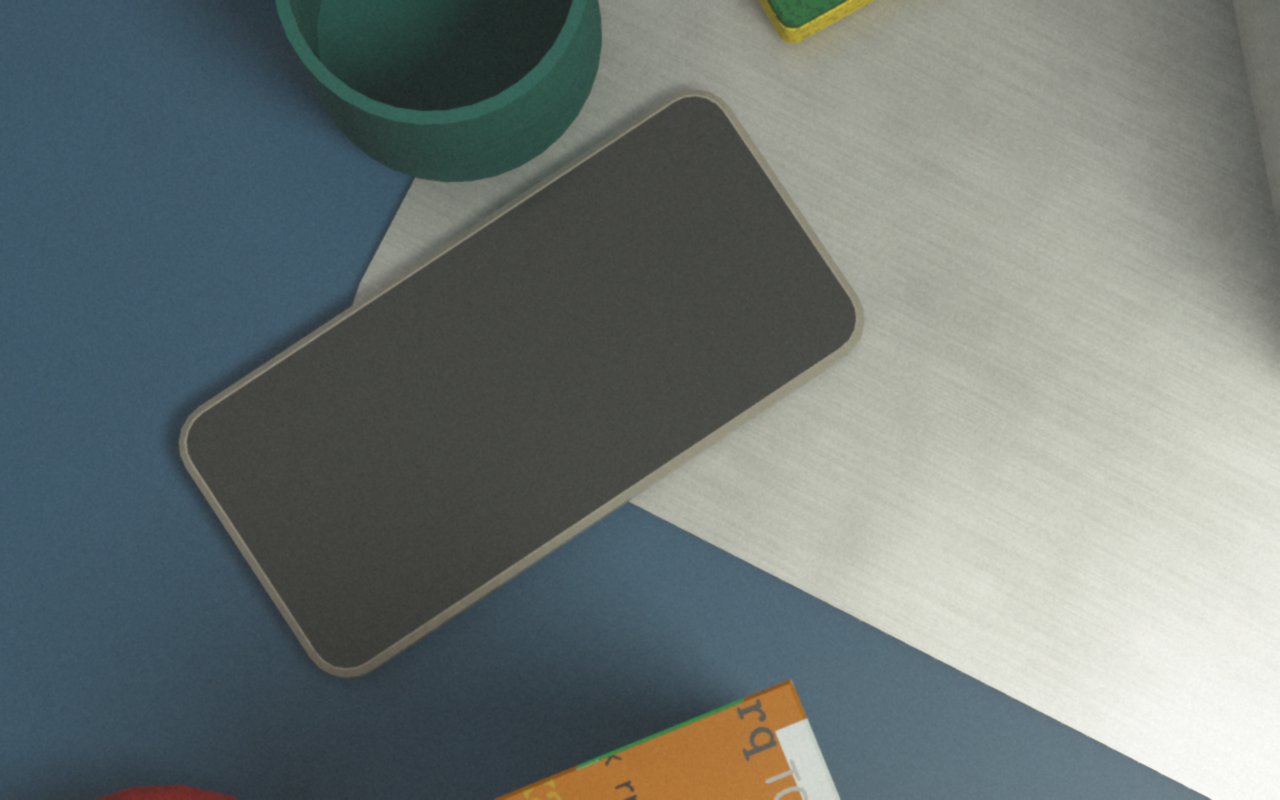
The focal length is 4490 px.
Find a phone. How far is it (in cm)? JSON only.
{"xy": [521, 383], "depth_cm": 105.3}
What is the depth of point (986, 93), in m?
1.066
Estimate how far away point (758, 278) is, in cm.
105.4
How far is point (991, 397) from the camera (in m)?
1.058
